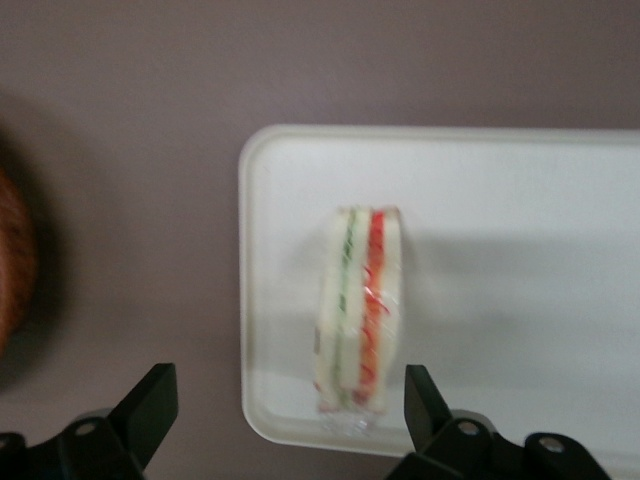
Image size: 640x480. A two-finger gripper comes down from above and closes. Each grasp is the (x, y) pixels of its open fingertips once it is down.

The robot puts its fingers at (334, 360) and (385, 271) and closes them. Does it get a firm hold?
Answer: No

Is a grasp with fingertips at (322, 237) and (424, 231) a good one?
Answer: No

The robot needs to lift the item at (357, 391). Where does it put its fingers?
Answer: [[305, 313], [414, 320]]

